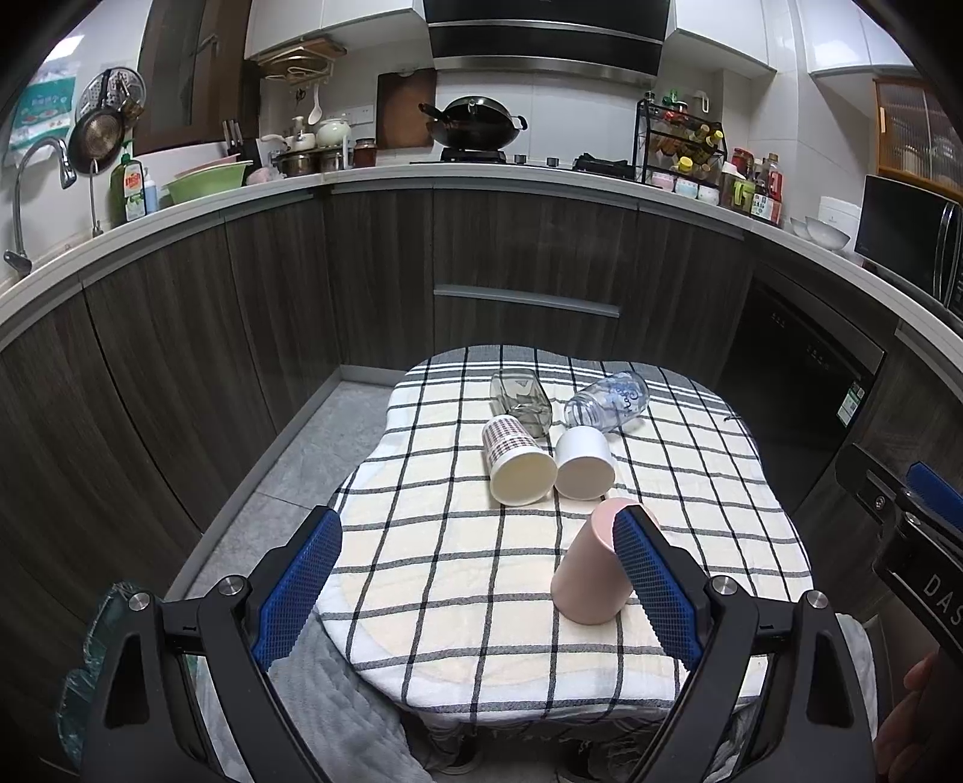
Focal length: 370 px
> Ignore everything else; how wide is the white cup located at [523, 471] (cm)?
About 6.2 cm
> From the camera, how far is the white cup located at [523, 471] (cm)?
About 37.5 cm
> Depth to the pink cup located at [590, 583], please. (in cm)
About 25.6 cm
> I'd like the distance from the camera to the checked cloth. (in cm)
About 29.9 cm
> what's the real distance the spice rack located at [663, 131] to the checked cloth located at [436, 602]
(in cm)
About 156.8 cm
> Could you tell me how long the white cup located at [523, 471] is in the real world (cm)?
About 10.2 cm
